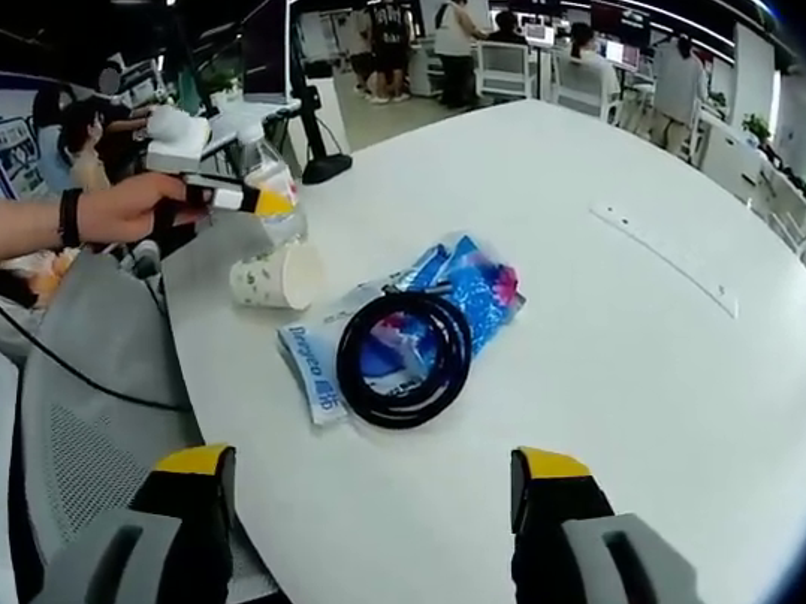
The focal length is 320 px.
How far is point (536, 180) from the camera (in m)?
0.445
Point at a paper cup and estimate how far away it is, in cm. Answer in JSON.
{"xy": [281, 277], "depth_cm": 30.2}
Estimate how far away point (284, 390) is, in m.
0.280
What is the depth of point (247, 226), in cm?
49.6
